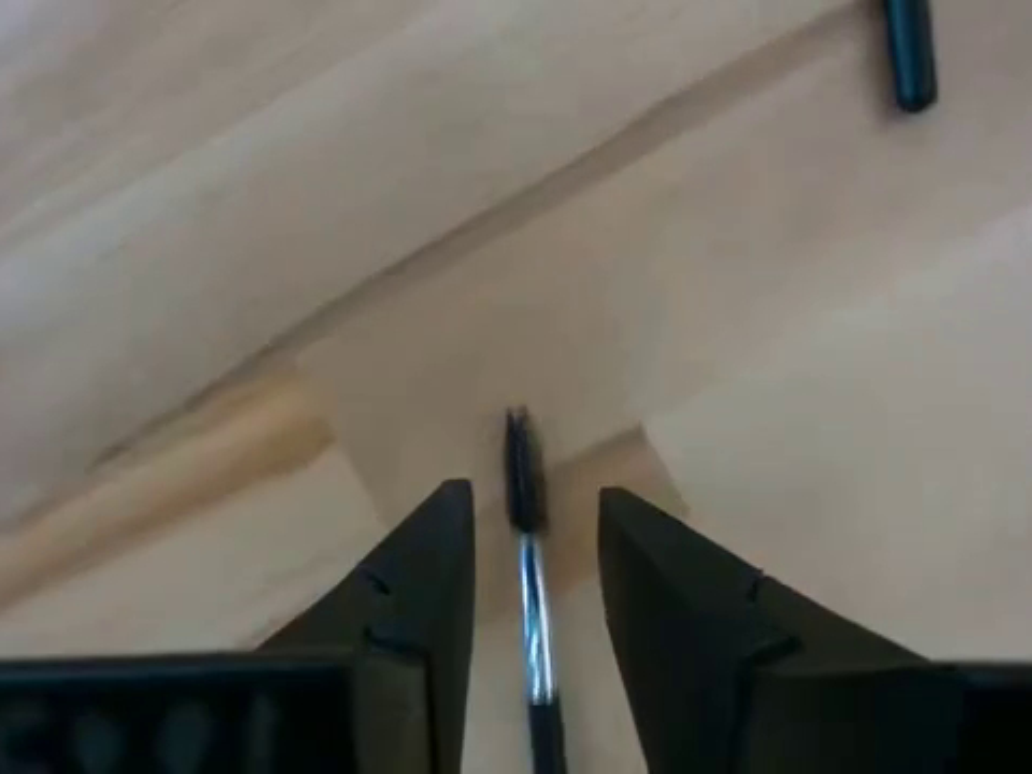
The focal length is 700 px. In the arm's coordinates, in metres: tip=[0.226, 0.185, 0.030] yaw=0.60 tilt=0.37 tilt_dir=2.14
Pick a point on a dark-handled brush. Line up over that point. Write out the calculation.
Dark-handled brush: at (525, 506)
Going straight down, the gripper lands at: (534, 497)
Offset right in the image ≈ -0.001 m
Offset up in the image ≈ -0.002 m
Image right, in the arm's axes = (cos(yaw), sin(yaw)) = (cos(0.60), sin(0.60)) = (0.825, 0.565)
Image up, in the arm's axes = (-sin(yaw), cos(yaw)) = (-0.565, 0.825)
Move = offset right × image right + offset up × image up = -0.001 × (0.825, 0.565) + (-0.002) × (-0.565, 0.825) = (0.000, -0.002) m
Target = tip + move = (0.226, 0.185) + (0.000, -0.002) = (0.226, 0.183) m
Distance to move = √(0.000² + (-0.002)²) = 0.002 m
Lined up to begin with (within 0.02 m)? 0.002 < 0.02, so yes
